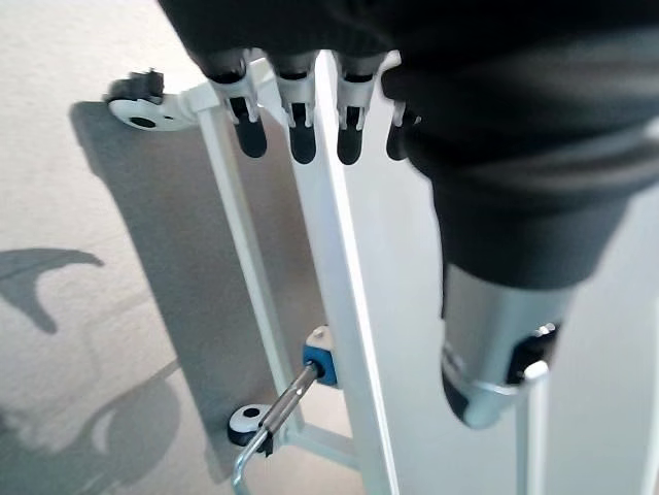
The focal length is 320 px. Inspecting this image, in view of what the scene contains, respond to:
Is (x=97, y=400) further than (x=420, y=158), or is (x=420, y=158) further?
(x=97, y=400)

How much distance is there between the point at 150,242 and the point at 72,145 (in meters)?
0.191

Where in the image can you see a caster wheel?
[144, 108]

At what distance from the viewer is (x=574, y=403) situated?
210 millimetres

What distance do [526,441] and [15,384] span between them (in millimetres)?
664

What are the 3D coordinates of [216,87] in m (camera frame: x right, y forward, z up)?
(-0.045, 0.121, 0.067)

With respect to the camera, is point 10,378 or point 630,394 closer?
point 630,394

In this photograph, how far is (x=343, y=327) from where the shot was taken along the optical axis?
0.307m

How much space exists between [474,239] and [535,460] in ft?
0.835

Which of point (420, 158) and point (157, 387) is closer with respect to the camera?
point (420, 158)

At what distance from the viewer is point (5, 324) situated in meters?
0.462

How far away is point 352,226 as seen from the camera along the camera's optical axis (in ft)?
0.847

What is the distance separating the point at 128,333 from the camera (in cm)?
59.2

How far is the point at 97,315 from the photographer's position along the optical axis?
0.553 metres

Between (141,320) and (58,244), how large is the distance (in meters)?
0.184

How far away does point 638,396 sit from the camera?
0.186 m

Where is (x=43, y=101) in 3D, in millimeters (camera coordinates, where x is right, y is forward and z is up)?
(-438, 475, 245)

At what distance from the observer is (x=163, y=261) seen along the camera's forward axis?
2.074 ft
